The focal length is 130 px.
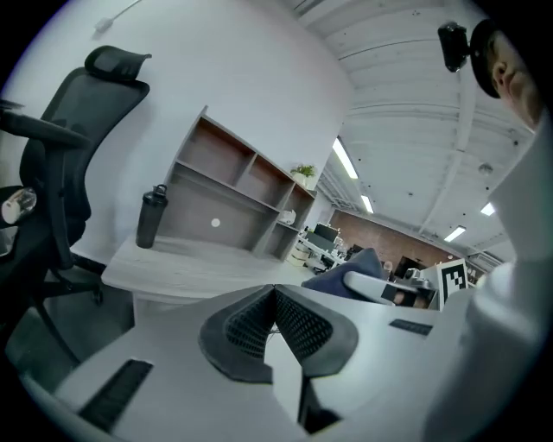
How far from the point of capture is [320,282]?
17.9 centimetres

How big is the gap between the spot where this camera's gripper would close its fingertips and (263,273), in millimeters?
622

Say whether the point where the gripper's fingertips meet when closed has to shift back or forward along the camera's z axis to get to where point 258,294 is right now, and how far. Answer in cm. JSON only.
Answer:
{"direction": "back", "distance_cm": 1.9}

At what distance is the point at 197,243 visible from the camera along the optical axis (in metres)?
0.63

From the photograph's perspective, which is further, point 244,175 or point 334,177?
point 334,177

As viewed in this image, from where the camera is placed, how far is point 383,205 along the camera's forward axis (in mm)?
3396

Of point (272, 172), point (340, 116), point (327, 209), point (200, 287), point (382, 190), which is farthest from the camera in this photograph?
point (327, 209)

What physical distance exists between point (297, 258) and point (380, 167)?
291.0 cm

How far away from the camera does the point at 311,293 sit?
9.0 centimetres

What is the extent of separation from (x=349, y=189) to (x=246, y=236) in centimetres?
390.8

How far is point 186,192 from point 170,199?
8.6 cm

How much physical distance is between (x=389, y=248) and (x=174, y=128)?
5.80 meters

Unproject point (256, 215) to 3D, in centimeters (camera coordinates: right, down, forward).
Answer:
(-12.7, -3.9, 86.5)

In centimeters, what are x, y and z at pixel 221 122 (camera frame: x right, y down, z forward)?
(-27.8, -51.7, 55.5)

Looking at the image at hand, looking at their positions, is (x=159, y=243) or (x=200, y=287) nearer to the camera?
(x=200, y=287)

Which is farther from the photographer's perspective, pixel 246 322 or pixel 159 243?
pixel 159 243

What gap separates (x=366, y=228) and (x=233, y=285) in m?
5.39

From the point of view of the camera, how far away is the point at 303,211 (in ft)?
3.29

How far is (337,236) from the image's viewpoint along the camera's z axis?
2.78 metres

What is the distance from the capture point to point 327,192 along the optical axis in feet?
13.00

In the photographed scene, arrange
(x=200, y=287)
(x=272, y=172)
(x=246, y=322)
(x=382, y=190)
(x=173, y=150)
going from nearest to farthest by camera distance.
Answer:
1. (x=246, y=322)
2. (x=200, y=287)
3. (x=173, y=150)
4. (x=272, y=172)
5. (x=382, y=190)

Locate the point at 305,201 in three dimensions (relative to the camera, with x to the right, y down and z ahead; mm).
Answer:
(242, -157, 1019)

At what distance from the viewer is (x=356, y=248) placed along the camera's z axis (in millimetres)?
4418

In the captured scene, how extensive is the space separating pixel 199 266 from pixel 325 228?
2946 millimetres

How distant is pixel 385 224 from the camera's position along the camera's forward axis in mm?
3936

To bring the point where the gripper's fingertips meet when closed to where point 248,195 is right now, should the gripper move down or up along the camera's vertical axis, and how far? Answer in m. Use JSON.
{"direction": "up", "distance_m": 0.185}

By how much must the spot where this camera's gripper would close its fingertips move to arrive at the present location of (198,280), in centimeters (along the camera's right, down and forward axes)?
(-27.2, 15.0, 27.8)
